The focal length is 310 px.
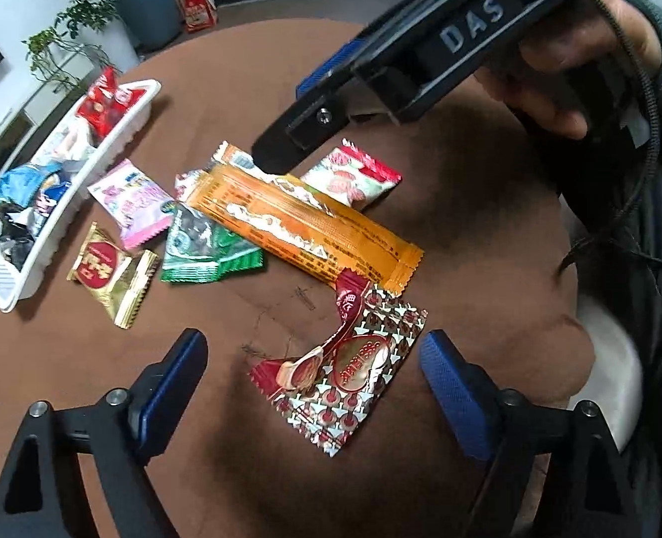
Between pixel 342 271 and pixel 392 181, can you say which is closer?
pixel 342 271

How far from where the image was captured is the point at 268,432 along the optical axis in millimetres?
130

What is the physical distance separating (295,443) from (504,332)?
111 millimetres

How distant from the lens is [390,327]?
0.134m

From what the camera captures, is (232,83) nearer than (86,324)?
No

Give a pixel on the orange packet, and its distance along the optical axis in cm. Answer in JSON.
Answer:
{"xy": [308, 225], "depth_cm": 14.7}

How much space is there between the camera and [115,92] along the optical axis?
0.227 meters

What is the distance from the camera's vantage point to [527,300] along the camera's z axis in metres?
0.136

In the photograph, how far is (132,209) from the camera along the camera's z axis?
6.99 inches

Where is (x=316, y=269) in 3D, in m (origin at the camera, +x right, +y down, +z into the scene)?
(-0.007, 0.000, 0.145)

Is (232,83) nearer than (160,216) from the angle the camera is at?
No

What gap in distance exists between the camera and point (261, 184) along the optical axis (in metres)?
0.151

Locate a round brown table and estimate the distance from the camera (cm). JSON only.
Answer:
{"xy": [472, 240], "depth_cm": 15.4}

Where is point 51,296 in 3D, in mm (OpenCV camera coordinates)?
(-238, 29, 184)

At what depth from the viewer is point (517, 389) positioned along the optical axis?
0.119 meters

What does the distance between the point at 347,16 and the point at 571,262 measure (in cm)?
188.0

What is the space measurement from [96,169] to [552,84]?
0.331 metres

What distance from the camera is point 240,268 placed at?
0.517 ft

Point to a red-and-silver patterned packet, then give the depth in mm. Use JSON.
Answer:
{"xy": [347, 370], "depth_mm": 127}

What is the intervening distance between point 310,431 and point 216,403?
0.052 meters
